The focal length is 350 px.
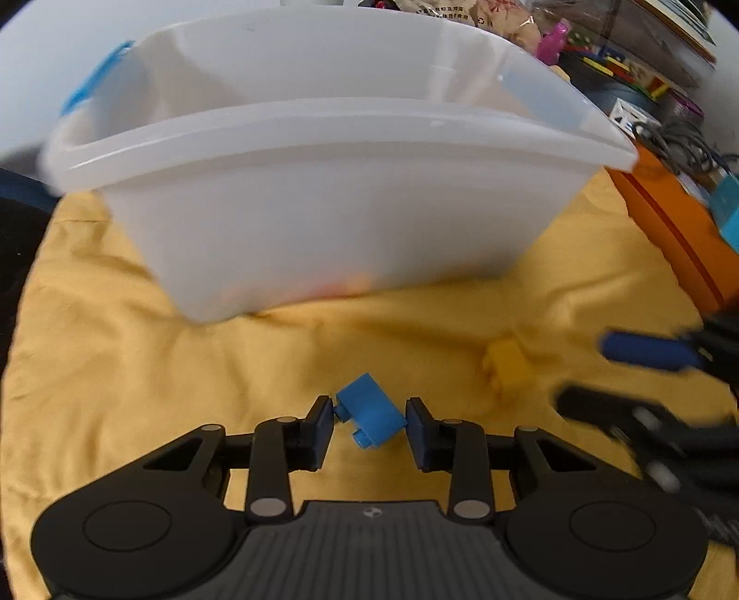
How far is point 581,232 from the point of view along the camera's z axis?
27.3cm

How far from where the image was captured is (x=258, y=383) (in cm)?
16.8

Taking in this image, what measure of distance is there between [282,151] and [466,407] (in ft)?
0.493

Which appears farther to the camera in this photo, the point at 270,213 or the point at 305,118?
the point at 270,213

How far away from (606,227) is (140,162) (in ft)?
1.257

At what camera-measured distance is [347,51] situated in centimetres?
18.6

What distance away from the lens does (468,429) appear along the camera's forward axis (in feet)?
0.312

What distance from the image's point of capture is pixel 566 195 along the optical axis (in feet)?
0.530

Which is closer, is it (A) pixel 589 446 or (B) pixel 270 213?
(B) pixel 270 213

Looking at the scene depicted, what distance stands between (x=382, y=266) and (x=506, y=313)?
0.286ft

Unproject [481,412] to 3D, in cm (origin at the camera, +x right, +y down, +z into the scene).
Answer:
(6.1, 4.6, 17.5)

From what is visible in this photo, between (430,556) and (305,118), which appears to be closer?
(430,556)

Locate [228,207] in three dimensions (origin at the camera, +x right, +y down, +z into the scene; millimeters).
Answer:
(-51, -44, 113)

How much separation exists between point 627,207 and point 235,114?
1.485ft

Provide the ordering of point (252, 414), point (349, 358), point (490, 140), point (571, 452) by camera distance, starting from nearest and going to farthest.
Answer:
point (571, 452), point (490, 140), point (252, 414), point (349, 358)

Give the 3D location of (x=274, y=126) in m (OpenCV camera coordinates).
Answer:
(-0.025, -0.054, 0.078)

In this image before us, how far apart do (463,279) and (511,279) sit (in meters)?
0.041

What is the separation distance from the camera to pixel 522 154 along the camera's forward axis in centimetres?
12.0

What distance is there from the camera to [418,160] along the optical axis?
0.115 meters

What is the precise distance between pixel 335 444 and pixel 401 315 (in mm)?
80

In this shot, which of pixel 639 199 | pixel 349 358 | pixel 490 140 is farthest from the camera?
pixel 639 199

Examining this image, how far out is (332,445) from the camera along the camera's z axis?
15.9 centimetres

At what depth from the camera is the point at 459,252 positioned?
7.60 inches
